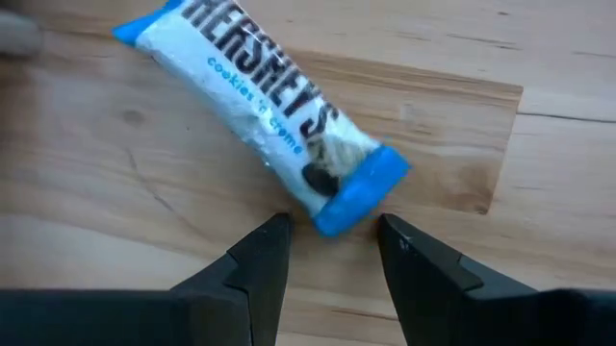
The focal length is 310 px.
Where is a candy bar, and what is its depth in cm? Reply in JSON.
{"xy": [265, 121], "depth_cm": 8.7}
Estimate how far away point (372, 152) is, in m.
0.091
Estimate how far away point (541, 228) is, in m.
0.106
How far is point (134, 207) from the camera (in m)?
0.114
